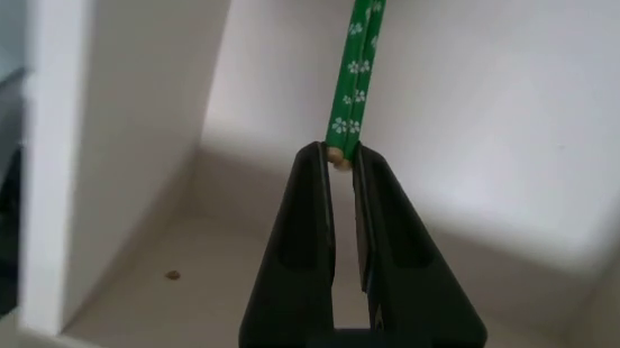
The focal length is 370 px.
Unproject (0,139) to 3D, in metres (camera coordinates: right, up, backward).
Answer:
(-0.421, 0.047, -0.494)

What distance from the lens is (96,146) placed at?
0.558ft

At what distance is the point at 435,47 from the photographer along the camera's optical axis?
253 millimetres

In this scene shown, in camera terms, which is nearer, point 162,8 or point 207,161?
point 162,8

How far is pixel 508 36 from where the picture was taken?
0.246m

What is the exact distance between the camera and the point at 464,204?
292 millimetres

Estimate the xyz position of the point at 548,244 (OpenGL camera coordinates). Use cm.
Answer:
(19.3, -5.7, -29.2)

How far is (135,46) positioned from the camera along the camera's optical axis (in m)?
0.170

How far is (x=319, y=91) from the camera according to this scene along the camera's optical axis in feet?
0.885

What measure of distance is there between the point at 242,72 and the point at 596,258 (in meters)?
0.311

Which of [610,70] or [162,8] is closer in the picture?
[162,8]

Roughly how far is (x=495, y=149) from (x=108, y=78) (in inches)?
10.29

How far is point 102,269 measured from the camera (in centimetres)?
20.5

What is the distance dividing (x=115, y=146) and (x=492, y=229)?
27.7cm

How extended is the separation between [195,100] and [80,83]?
4.39 inches

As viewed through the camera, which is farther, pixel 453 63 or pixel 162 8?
pixel 453 63

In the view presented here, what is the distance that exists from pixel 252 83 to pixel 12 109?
41.3 cm

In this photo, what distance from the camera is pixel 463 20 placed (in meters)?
0.245

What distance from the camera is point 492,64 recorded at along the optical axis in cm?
25.4

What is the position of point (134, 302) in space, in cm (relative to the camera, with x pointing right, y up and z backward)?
(-9.8, -7.2, -20.6)

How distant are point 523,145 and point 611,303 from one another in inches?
5.19
